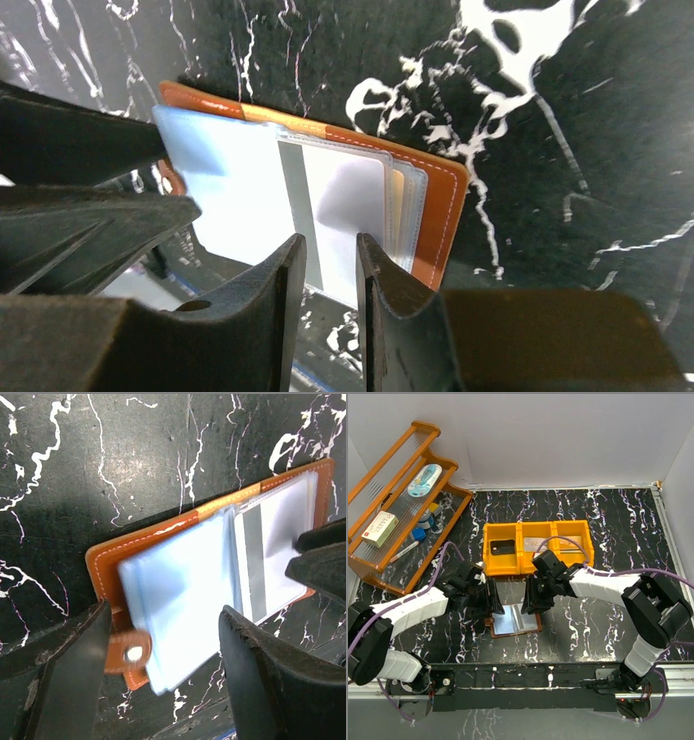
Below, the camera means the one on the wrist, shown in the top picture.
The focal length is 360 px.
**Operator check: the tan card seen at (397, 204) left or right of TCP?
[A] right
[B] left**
A

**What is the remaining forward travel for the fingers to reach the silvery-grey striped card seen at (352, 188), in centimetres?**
1.3cm

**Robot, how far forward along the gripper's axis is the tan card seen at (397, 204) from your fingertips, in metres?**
0.005m

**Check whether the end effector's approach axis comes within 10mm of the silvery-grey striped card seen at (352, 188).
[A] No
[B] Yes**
A

